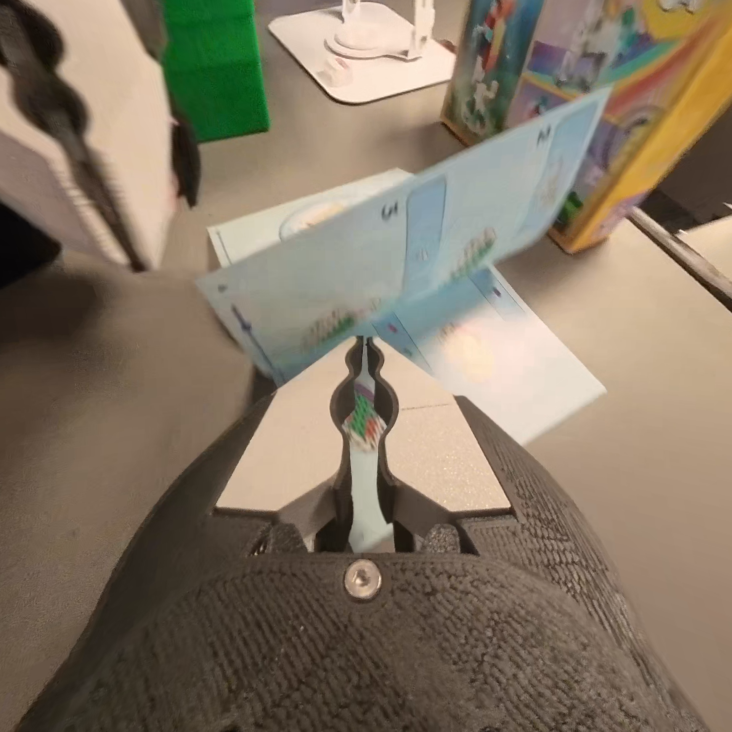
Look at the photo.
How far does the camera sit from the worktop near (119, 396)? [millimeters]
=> 179
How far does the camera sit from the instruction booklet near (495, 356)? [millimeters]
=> 192
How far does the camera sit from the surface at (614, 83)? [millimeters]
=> 168
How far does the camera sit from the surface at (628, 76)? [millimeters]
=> 162
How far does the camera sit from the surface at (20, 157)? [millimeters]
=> 67
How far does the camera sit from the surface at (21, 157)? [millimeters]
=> 67
